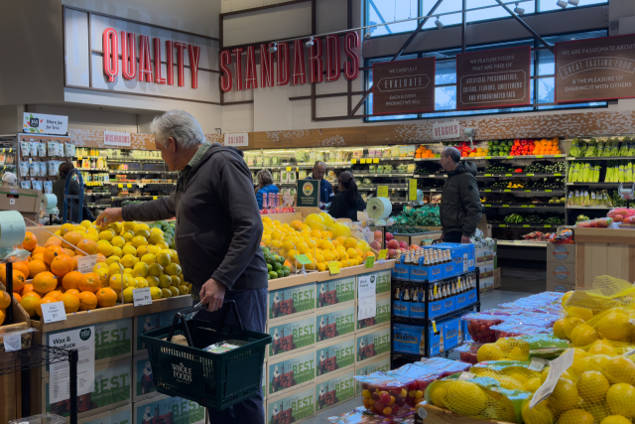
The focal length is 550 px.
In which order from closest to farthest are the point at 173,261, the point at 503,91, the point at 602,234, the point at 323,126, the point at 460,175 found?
1. the point at 173,261
2. the point at 602,234
3. the point at 460,175
4. the point at 503,91
5. the point at 323,126

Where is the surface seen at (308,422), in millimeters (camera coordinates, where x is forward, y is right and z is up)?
(3658, -63, -1397)

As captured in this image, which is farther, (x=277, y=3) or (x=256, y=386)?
(x=277, y=3)

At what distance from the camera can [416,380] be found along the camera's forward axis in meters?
2.13

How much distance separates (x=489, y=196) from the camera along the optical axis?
10352mm

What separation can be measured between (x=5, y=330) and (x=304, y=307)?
1846 mm

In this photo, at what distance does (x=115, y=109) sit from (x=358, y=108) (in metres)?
5.76

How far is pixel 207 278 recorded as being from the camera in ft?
8.20

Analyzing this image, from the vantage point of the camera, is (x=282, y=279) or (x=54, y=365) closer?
(x=54, y=365)

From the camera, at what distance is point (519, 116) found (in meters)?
10.1

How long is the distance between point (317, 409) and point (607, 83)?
6.95 meters

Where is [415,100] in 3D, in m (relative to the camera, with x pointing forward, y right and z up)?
(9.73, 1.73, 1.96)

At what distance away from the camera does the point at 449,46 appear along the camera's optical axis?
36.5ft

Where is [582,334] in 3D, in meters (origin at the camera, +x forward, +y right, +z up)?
(1.83, 0.88, -0.41)

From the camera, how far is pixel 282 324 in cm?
354

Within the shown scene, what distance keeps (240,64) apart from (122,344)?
12318 mm

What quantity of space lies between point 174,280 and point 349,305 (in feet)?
4.90

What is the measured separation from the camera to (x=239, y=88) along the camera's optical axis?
46.8 ft

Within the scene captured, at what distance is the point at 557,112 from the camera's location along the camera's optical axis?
9883 mm

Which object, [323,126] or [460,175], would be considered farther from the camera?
[323,126]

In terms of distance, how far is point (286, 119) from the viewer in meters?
13.5

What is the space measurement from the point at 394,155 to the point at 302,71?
3.44 m

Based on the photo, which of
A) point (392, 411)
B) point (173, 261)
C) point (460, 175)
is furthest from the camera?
point (460, 175)
